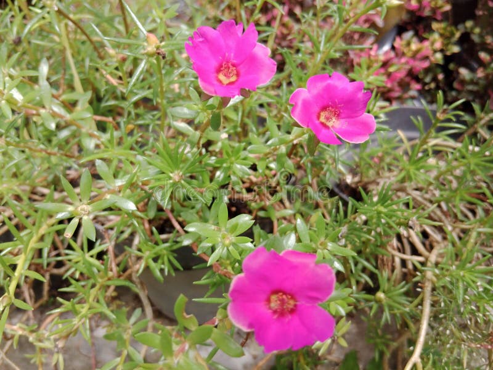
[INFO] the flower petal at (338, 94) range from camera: 22.1 cm
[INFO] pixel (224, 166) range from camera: 26.8 cm
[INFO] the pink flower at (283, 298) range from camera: 19.6 cm
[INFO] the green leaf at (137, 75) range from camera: 25.2 cm
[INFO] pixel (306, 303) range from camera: 19.3 cm
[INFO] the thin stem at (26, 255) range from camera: 25.2 cm
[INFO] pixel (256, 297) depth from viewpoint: 19.5 cm
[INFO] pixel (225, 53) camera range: 21.9 cm
